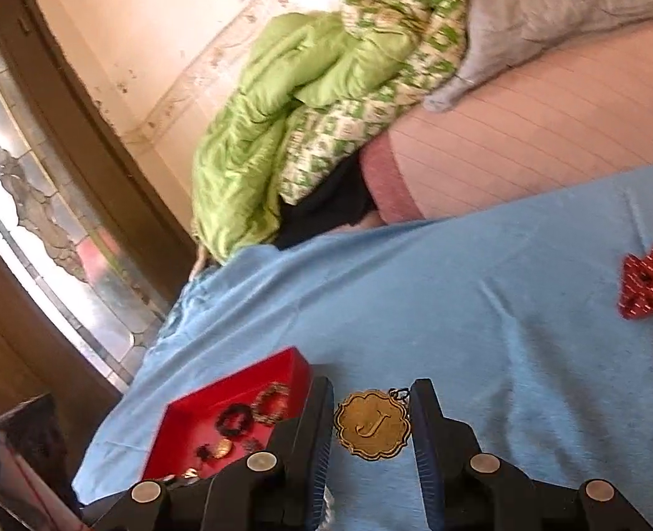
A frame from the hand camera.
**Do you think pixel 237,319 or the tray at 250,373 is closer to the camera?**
I'd say the tray at 250,373.

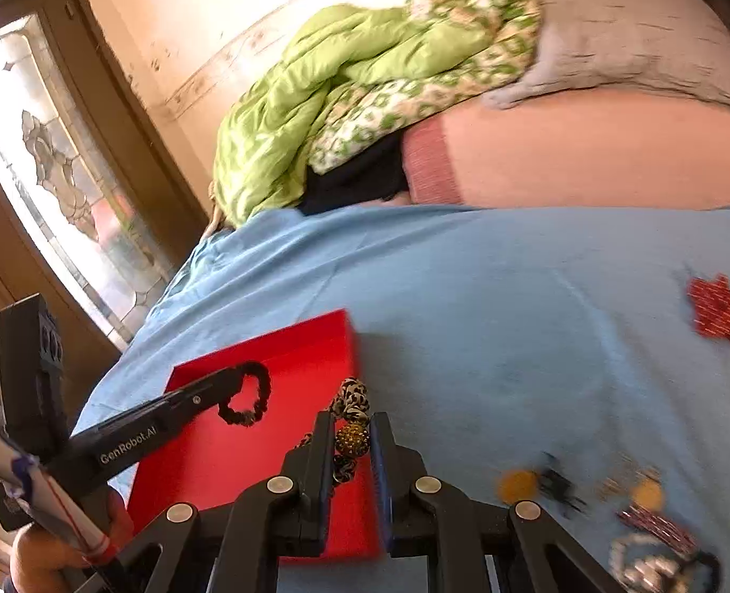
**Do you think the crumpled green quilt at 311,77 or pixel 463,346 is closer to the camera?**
I'd say pixel 463,346.

